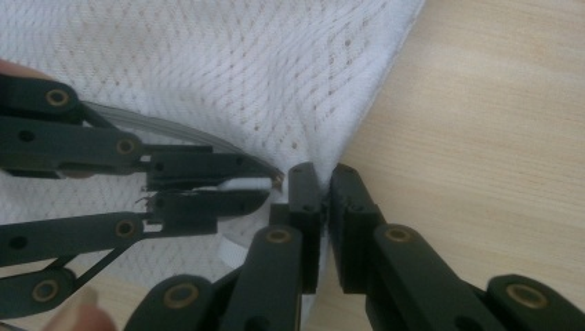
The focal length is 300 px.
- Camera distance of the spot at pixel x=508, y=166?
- 13.7 cm
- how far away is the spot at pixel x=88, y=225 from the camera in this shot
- 9.9 cm
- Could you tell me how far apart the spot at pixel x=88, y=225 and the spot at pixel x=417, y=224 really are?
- 13.7 cm
